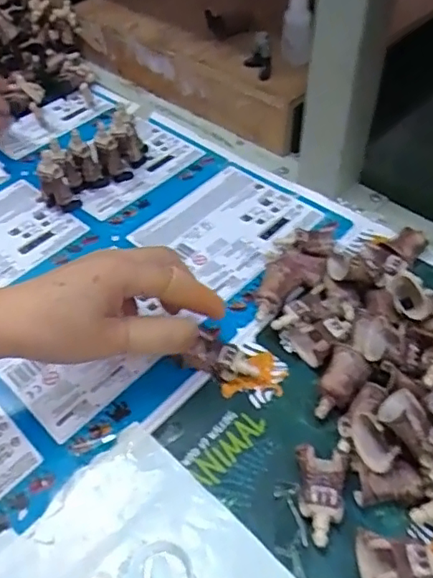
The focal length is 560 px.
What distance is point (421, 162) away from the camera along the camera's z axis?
33.25 inches

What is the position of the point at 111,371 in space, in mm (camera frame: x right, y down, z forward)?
(-72, 56, 391)

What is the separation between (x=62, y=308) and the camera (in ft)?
1.04

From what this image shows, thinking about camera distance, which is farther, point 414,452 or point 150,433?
point 150,433

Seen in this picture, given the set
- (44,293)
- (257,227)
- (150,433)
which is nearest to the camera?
(44,293)

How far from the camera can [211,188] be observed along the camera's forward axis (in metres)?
0.51

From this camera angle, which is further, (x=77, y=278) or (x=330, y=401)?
(x=330, y=401)

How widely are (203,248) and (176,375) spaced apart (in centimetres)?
11.9

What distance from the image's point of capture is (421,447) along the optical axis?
0.32 meters

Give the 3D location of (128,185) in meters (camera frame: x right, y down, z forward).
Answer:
(-0.082, -0.097, 0.517)

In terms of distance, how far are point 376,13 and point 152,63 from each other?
0.925ft

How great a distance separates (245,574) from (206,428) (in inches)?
3.26

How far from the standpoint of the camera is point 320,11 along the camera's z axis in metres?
0.39

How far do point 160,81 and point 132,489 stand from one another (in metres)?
0.43

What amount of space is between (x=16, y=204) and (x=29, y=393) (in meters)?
0.20

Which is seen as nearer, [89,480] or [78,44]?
[89,480]

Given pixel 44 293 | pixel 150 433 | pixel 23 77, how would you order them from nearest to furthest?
pixel 44 293, pixel 150 433, pixel 23 77

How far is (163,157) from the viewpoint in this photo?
1.785 ft

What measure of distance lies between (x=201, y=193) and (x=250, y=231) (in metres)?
0.07

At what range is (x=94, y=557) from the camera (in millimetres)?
316

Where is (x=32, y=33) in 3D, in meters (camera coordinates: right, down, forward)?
(-0.226, -0.313, 0.649)

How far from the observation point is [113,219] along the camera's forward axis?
0.49 metres

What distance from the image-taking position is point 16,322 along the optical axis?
1.025 feet
